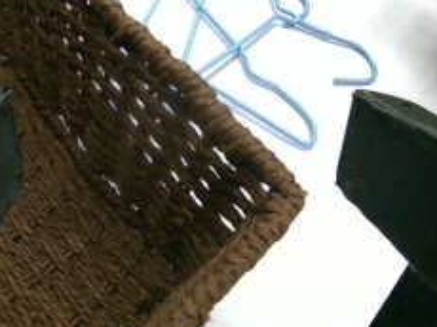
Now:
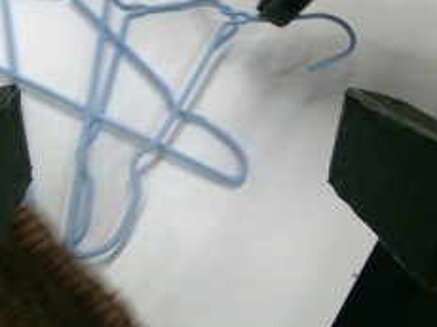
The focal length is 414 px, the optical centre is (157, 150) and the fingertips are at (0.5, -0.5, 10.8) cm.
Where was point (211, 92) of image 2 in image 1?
[277, 66]
